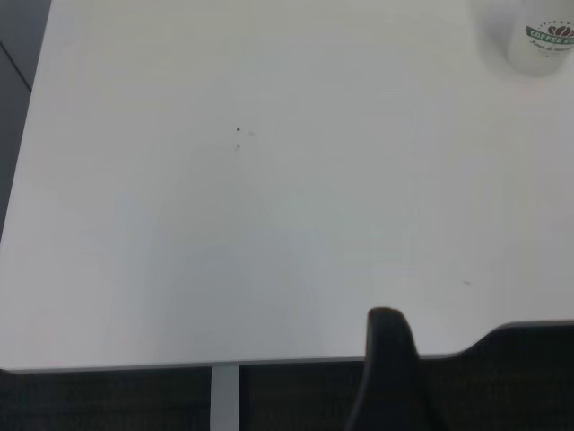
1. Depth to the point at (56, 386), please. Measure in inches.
48.9 inches
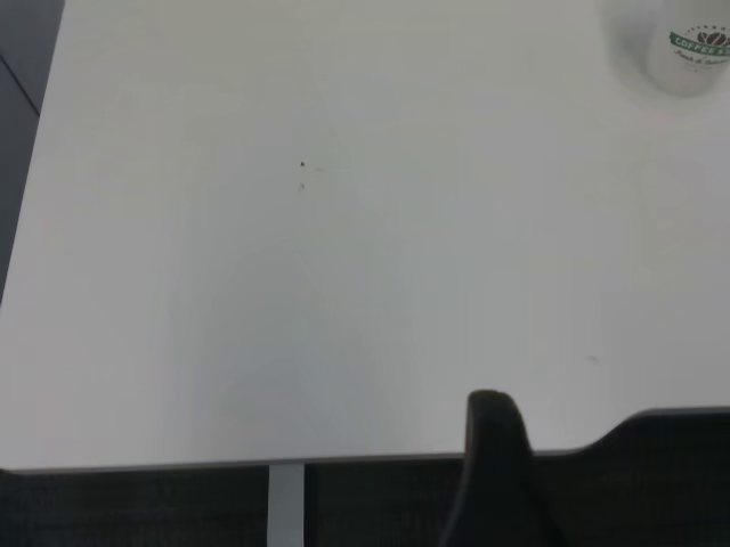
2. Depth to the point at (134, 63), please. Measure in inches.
24.1 inches
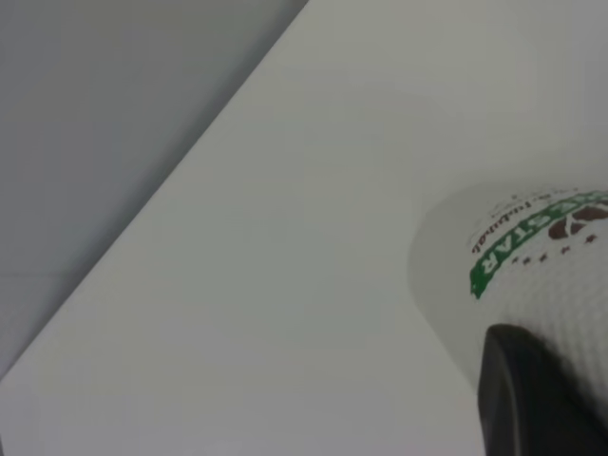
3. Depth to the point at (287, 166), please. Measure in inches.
12.8 inches
